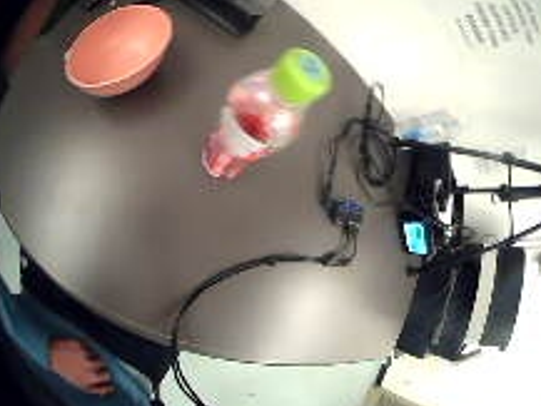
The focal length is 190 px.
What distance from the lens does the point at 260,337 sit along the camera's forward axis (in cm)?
28.5

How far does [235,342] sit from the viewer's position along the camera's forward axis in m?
0.27

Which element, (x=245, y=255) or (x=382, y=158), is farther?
(x=382, y=158)

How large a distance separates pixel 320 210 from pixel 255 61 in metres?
0.32

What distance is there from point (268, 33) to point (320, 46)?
149 mm

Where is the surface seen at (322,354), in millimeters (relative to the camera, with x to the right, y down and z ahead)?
(102, 343, 336)

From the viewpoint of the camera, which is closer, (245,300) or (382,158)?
(245,300)

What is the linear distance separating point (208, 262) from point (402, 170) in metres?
0.60

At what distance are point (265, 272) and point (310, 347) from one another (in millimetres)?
205

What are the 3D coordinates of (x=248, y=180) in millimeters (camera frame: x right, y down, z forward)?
(-36, -35, 296)

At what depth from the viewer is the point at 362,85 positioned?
44.3 cm

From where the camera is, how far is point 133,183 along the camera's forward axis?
0.749 feet

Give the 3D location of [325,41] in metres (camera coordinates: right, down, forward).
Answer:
(0.127, -0.439, 0.388)

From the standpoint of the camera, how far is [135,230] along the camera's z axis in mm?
224

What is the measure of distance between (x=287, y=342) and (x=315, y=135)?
1.347 ft

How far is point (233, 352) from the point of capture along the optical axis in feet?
0.86

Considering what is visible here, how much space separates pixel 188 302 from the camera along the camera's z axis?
9.33 inches

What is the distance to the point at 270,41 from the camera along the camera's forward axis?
326mm

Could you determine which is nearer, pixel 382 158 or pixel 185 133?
pixel 185 133

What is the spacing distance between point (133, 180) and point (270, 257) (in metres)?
0.23

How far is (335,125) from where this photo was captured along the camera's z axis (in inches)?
15.22
